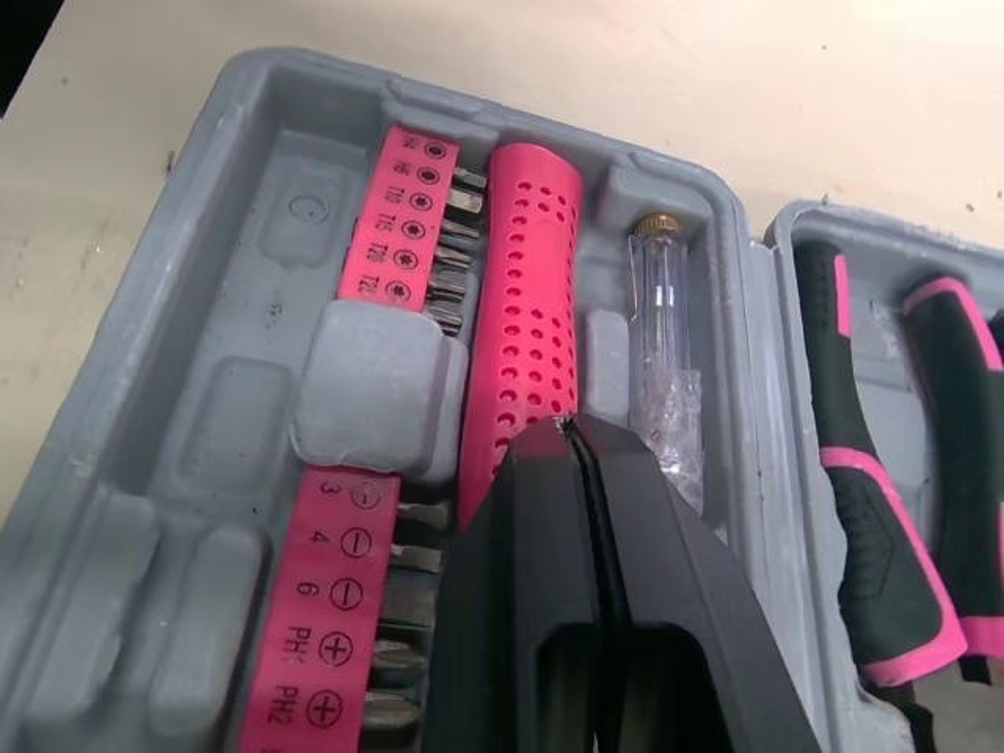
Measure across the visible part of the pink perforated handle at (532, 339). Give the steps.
True size ≈ 1.9 cm
Edge pixels: (475, 333), (576, 344)
Apparent size = √((576 - 475)² + (344 - 333)²) = 102 px
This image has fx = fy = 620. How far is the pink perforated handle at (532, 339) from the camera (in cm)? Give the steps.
Depth = focal length × true size / apparent size = 620 × 1.9 / 102 = 11.5 cm
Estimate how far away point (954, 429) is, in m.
0.141
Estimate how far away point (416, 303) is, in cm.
11.2
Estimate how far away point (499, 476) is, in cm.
8.5
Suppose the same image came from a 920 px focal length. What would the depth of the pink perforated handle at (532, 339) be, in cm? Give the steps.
Depth = focal length × true size / apparent size = 920 × 1.9 / 102 = 17.1 cm
